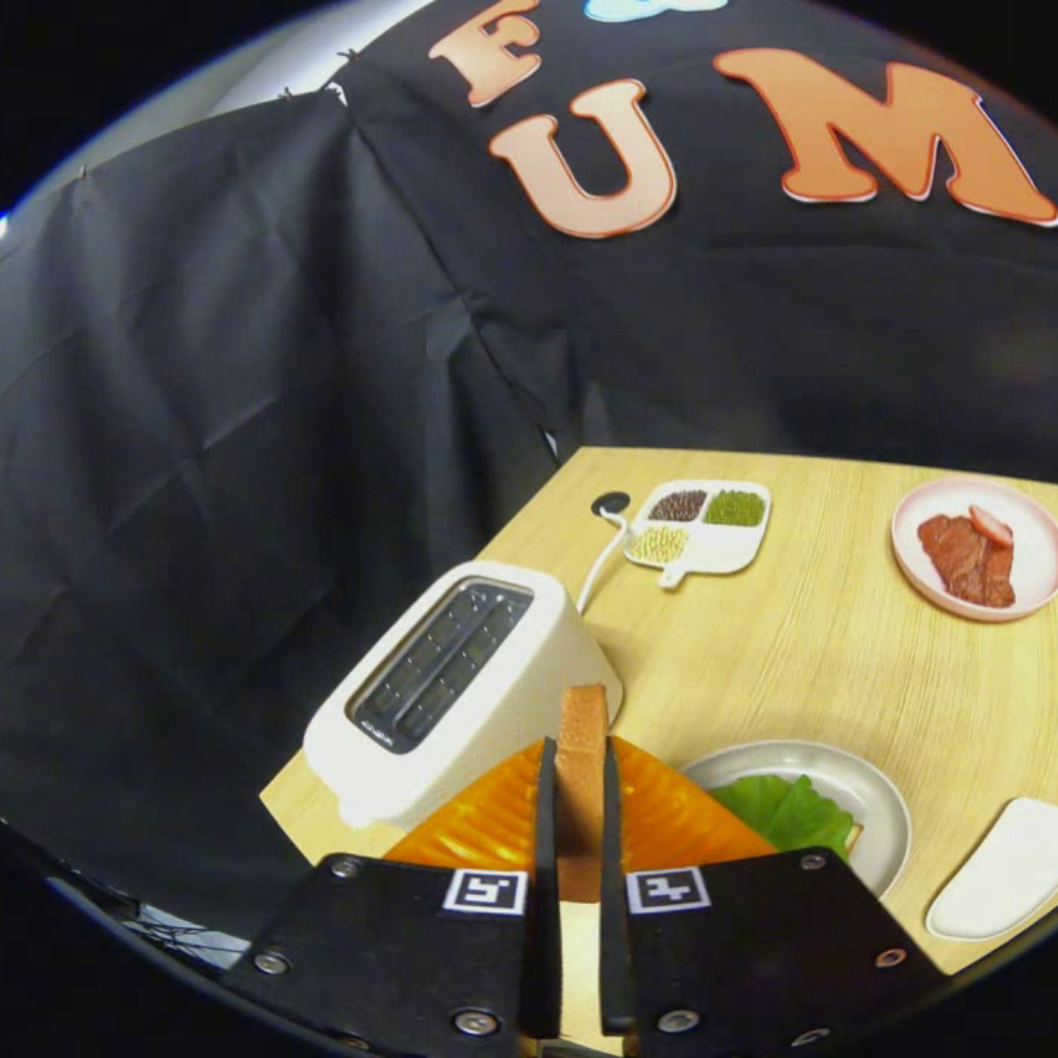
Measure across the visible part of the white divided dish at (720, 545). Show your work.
Actual size ≈ 15.6 cm
Edge pixels: (628, 534), (764, 534)
Size in the image = 764 − 628 = 136 px
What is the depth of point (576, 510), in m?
0.665
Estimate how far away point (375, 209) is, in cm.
67.2
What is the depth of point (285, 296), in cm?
64.0
